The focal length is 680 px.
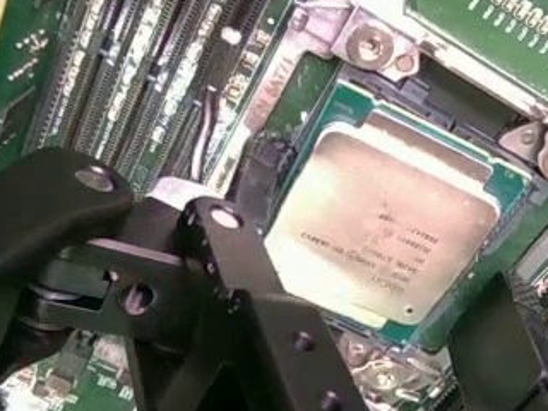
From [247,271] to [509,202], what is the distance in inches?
2.59

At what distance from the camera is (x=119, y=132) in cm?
15.0

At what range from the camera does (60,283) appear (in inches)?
3.96

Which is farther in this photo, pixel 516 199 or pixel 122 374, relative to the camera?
pixel 122 374

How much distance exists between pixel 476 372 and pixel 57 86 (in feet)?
0.342

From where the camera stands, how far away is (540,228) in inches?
5.81

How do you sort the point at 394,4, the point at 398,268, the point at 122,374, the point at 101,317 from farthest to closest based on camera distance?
the point at 122,374, the point at 398,268, the point at 394,4, the point at 101,317

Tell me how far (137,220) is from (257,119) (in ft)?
0.132

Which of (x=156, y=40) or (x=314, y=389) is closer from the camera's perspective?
(x=314, y=389)

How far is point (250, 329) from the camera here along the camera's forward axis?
0.088 metres

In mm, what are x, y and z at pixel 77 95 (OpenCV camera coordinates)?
(-40, -22, 146)

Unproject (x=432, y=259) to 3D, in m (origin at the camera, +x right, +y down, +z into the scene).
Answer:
(0.035, 0.012, 0.148)

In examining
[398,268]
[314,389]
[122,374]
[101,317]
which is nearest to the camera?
[314,389]

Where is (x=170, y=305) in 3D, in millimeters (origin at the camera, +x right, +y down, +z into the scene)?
(-16, 16, 109)

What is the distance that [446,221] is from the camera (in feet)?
0.470

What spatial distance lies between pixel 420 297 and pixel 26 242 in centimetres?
9.3

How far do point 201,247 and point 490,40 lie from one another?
2.70 inches

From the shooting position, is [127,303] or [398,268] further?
[398,268]

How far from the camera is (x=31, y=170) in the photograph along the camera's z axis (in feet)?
0.341

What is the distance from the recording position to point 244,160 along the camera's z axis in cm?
15.0

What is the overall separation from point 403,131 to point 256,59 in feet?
0.107

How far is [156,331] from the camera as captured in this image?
0.357 ft

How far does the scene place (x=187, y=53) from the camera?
0.140 metres
